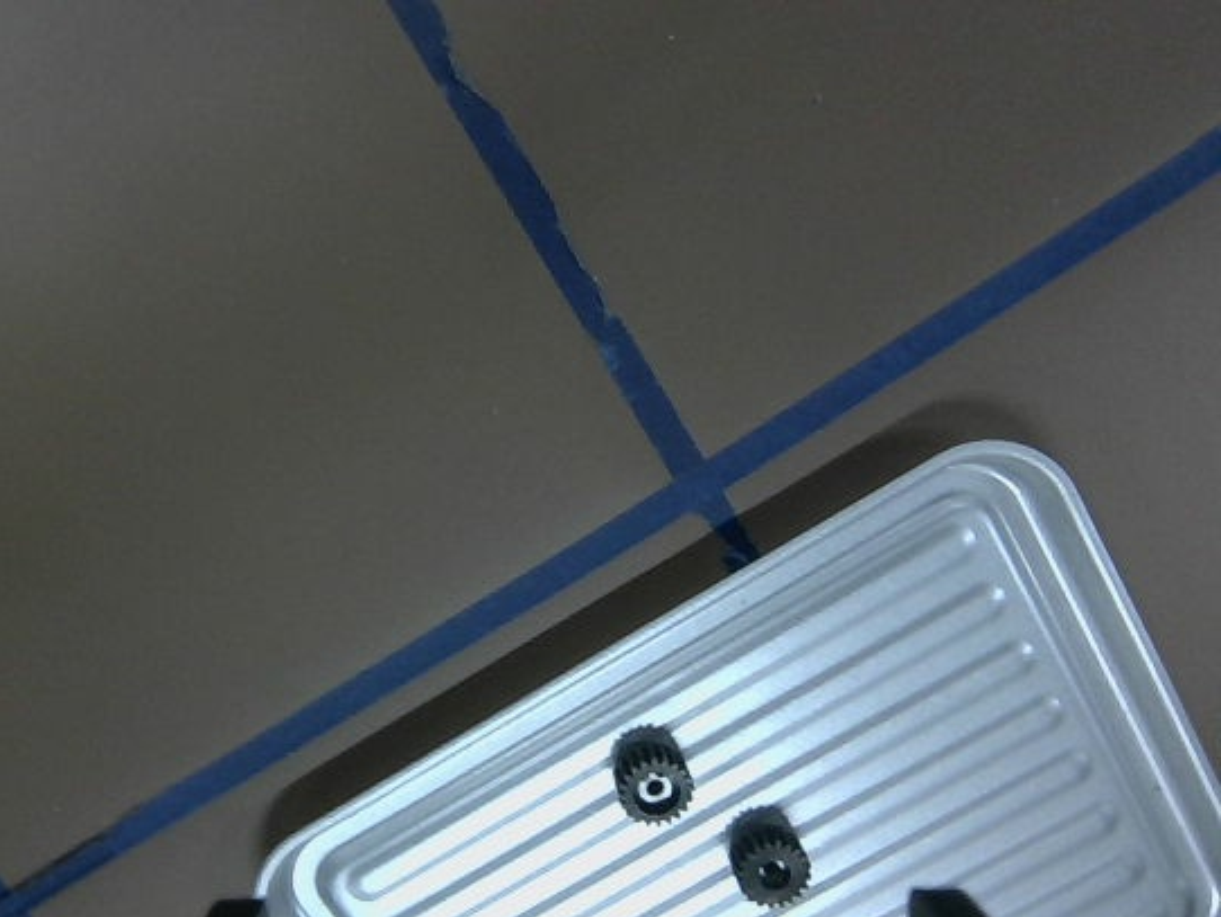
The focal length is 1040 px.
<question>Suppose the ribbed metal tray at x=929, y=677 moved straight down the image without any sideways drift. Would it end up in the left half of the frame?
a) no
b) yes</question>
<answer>a</answer>
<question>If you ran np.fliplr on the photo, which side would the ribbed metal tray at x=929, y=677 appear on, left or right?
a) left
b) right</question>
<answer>a</answer>
